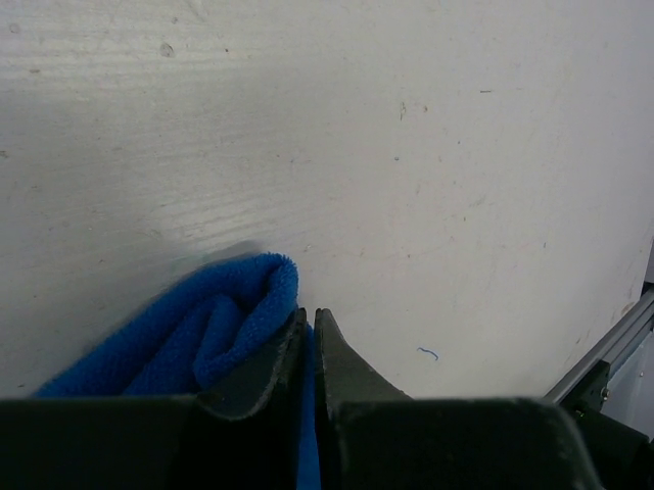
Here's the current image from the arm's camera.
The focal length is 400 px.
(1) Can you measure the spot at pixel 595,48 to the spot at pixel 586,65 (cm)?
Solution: 1.5 cm
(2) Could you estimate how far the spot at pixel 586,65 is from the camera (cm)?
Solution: 26.7 cm
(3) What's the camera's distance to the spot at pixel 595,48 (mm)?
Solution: 268 mm
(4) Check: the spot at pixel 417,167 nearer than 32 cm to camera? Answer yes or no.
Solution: yes
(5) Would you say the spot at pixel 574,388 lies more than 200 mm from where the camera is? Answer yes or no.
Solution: yes
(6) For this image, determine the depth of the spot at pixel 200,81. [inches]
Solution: 4.5 in
